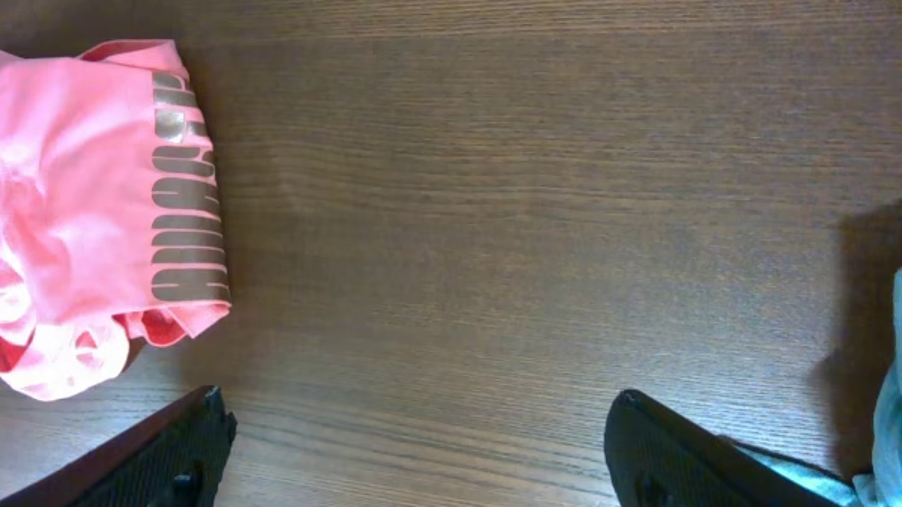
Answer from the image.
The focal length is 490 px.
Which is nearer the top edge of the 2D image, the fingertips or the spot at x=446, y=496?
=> The fingertips
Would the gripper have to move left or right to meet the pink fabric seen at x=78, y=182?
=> Left
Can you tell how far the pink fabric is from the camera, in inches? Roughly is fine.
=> 11in
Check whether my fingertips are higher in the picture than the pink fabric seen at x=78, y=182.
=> No
